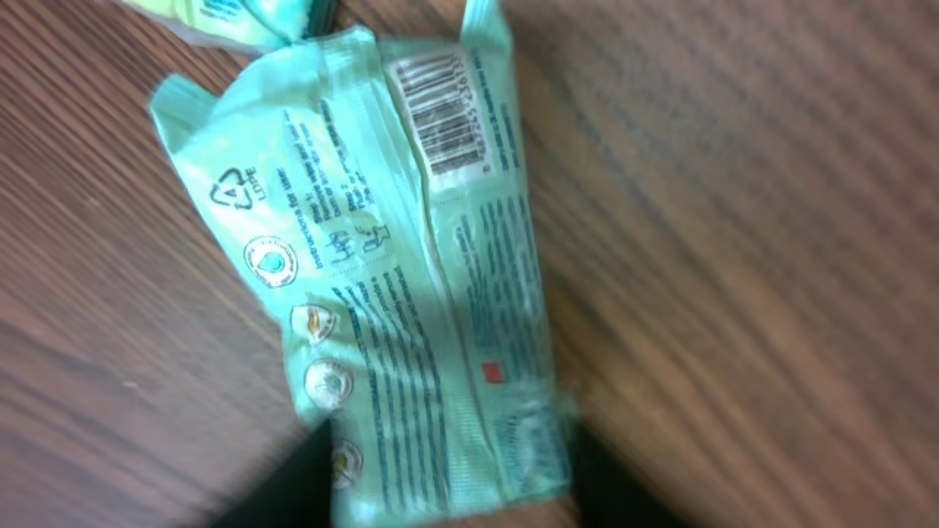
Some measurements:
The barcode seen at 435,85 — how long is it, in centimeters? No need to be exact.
2 centimeters

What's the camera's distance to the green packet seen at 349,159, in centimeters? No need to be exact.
8 centimeters

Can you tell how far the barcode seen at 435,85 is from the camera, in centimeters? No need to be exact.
8 centimeters

